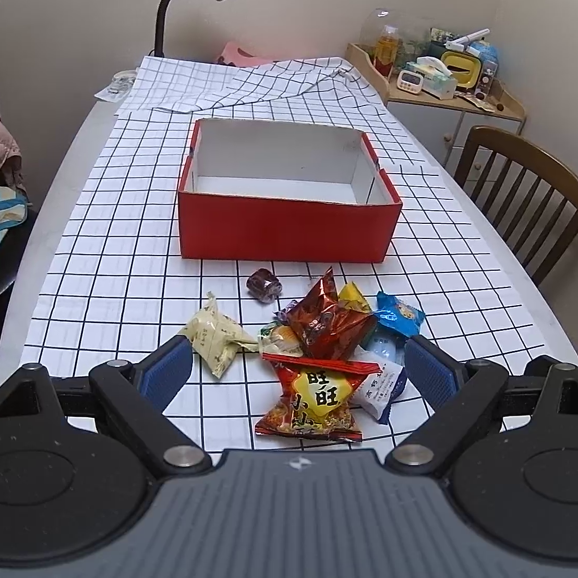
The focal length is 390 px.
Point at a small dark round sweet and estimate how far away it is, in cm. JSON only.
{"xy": [264, 286], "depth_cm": 46.4}
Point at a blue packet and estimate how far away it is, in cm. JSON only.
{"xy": [400, 313], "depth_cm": 43.0}
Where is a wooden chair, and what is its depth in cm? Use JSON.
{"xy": [533, 157], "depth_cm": 99.3}
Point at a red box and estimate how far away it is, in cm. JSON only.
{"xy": [287, 225], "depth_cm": 48.5}
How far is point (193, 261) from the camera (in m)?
0.508
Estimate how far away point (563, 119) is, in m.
1.041
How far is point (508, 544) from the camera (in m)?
0.036
